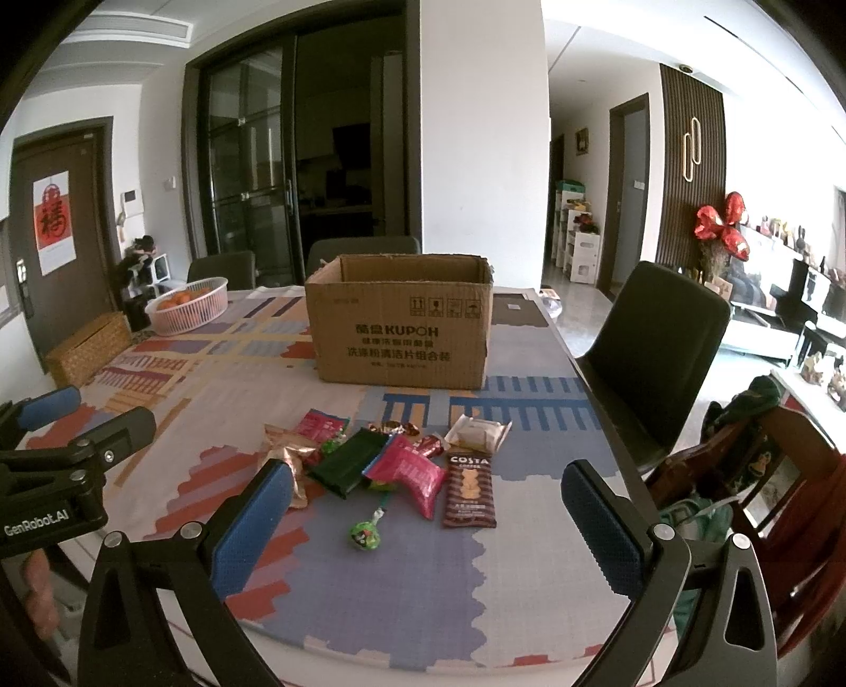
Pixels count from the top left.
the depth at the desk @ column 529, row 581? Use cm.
It's 21.2 cm away.
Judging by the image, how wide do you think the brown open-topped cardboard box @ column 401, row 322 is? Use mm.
That'd be about 231 mm.
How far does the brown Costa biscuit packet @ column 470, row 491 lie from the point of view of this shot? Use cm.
Looks like 28.8 cm.
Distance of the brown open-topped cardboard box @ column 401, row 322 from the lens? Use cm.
The brown open-topped cardboard box @ column 401, row 322 sits about 39.4 cm away.
